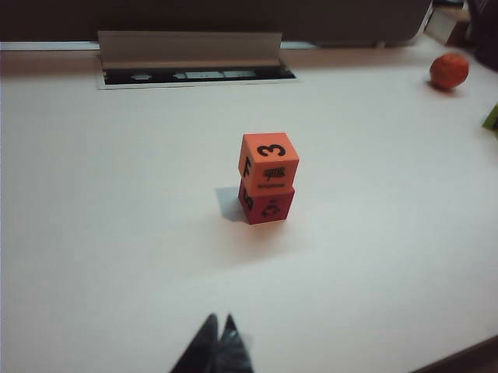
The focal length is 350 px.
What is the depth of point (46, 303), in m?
0.321
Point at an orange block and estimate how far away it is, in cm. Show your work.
Position in the image: (268, 161)
Edges: (268, 133), (268, 194)
Apparent size = 194 − 133 = 61 px
Actual size ≈ 6.9 cm
Distance = focal length × actual size / apparent size = 350 × 6.9 / 61 = 39.6 cm
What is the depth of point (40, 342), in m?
0.296
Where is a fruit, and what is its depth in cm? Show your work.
Position in the image: (450, 67)
Edges: (448, 53), (448, 88)
Apparent size = 88 − 53 = 35 px
Actual size ≈ 7.6 cm
Distance = focal length × actual size / apparent size = 350 × 7.6 / 35 = 76.0 cm
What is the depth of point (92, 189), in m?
0.431
